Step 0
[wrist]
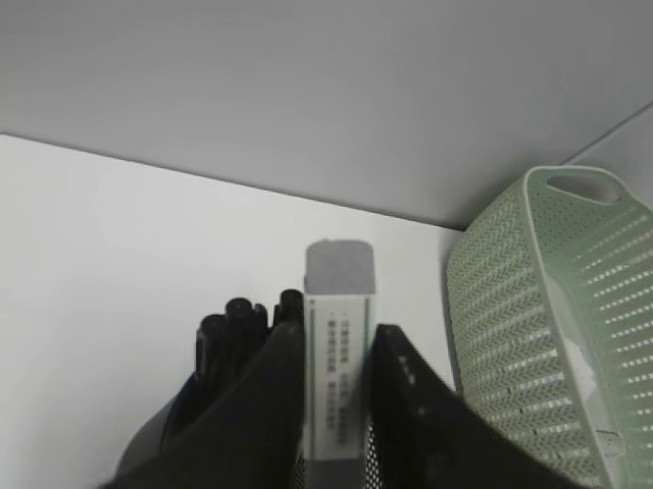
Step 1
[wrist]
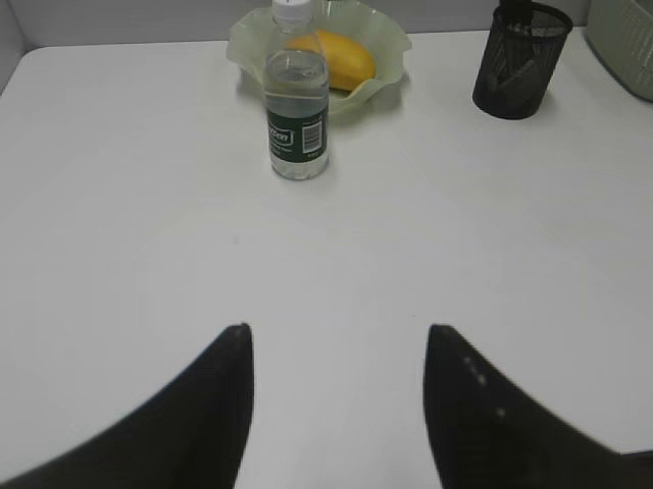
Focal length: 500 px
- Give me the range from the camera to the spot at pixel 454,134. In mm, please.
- 561 mm
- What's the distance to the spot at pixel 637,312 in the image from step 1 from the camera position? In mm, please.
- 411 mm
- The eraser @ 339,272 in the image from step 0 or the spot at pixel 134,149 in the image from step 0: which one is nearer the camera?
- The eraser @ 339,272 in the image from step 0
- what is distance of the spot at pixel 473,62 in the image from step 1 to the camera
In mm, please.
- 662 mm
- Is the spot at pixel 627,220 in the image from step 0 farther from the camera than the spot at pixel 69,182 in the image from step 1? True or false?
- False
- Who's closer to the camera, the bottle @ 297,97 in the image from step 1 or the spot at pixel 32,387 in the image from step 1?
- The spot at pixel 32,387 in the image from step 1
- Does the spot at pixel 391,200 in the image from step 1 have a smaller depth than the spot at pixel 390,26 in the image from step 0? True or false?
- False
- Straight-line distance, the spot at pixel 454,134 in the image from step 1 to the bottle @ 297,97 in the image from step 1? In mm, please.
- 209 mm
